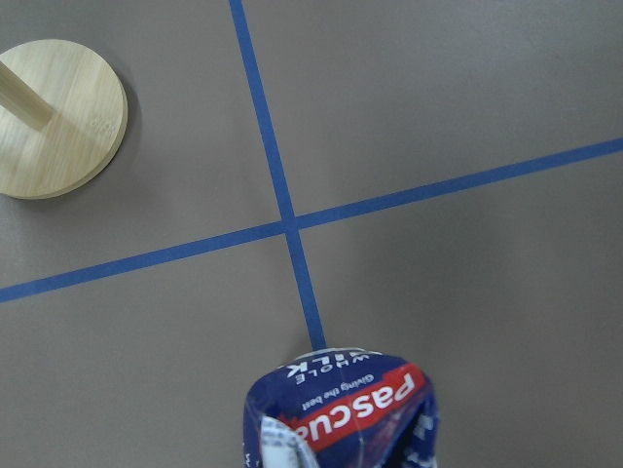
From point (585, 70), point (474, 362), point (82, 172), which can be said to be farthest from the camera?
point (585, 70)

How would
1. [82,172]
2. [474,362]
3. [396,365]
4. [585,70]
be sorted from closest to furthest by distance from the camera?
[396,365] → [474,362] → [82,172] → [585,70]

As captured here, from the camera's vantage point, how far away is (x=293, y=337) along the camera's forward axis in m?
0.313

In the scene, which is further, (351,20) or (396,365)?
(351,20)

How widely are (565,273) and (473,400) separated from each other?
0.363ft

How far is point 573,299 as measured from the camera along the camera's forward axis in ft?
1.036

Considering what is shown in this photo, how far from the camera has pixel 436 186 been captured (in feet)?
1.098

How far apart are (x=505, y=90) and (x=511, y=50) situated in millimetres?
36

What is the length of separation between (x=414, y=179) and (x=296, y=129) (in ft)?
0.318

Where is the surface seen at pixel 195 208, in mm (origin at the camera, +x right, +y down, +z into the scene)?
(-86, -21, 334)

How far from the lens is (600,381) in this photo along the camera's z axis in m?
0.304

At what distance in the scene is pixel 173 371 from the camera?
12.19 inches

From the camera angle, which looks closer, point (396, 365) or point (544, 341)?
point (396, 365)

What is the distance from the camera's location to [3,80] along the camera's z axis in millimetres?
287

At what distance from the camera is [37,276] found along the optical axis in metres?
0.325

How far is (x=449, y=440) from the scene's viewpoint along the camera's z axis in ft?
0.976

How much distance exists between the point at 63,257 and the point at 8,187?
6.5 cm

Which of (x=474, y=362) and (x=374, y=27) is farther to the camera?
(x=374, y=27)

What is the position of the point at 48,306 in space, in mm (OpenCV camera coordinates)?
(-187, 49, 320)

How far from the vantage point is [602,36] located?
359mm

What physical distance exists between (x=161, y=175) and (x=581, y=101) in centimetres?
32.6

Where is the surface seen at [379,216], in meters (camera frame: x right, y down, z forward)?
(0.049, -0.014, 0.330)

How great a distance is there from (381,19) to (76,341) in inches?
13.18
